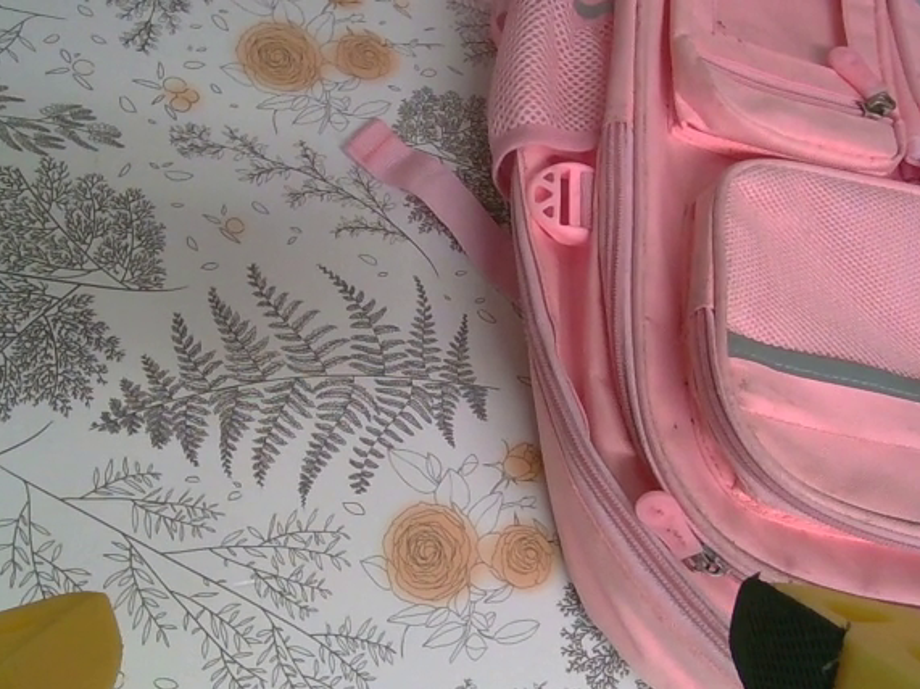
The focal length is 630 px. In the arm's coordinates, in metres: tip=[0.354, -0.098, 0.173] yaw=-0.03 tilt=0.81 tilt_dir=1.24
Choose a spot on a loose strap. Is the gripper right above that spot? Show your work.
Loose strap: at (413, 179)
Spot straight below the gripper: (303, 599)
Error right in the image ≈ 0.040 m
Error up in the image ≈ 0.186 m
Image right, in the arm's axes = (cos(yaw), sin(yaw)) = (cos(-0.03), sin(-0.03)) = (1.000, -0.030)
Image up, in the arm's axes = (-sin(yaw), cos(yaw)) = (0.030, 1.000)
Move = error right · image right + error up · image up = 0.040 · (1.000, -0.030) + 0.186 · (0.030, 1.000) = (0.046, 0.185) m
New position = tip + move = (0.354, -0.098) + (0.046, 0.185) = (0.400, 0.087) m
Distance to move = √(0.046² + 0.185²) = 0.191 m
Lined up (within 0.02 m)? 0.191 ≥ 0.02, so no
